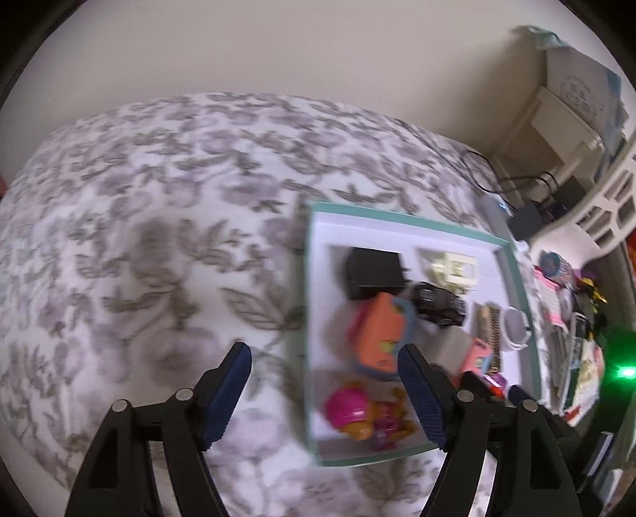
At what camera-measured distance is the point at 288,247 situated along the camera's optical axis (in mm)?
238

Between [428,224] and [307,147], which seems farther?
[307,147]

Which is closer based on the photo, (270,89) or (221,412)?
(221,412)

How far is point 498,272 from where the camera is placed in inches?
11.32

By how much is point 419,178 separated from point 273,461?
394mm

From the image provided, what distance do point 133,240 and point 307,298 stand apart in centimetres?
20.4

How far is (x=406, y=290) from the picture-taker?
238 mm

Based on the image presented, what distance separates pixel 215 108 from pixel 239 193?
0.799ft

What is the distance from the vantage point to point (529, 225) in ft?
0.856

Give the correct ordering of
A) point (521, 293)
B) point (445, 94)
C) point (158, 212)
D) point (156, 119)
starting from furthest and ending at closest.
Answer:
point (445, 94) > point (156, 119) > point (521, 293) > point (158, 212)

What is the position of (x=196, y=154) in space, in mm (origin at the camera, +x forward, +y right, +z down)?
(268, -171, -170)

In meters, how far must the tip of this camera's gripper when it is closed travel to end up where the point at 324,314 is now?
0.083

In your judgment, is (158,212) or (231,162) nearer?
(158,212)

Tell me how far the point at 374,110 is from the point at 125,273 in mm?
521

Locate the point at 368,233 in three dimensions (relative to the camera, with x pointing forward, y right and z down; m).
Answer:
(0.260, 0.051, -0.051)

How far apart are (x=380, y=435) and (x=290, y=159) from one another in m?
0.322

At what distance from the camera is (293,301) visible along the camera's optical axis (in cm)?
21.6

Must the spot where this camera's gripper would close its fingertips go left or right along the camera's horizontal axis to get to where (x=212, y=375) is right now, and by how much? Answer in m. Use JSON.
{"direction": "left", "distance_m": 0.042}

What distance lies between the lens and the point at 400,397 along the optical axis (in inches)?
7.45

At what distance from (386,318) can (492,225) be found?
29.8cm

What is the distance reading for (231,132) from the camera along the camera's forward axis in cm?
30.1

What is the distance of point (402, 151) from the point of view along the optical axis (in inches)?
14.02

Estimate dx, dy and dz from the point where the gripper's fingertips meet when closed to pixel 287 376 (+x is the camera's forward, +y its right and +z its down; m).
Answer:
(0.058, -0.028, 0.045)

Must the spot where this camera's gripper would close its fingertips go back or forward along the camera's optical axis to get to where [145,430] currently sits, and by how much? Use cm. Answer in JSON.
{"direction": "back", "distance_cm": 7.6}

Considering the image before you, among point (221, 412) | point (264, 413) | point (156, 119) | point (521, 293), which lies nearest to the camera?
point (221, 412)

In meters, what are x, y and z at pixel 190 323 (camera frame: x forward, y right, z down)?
(0.189, -0.115, 0.038)

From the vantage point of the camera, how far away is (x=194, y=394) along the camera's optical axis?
7.1 cm
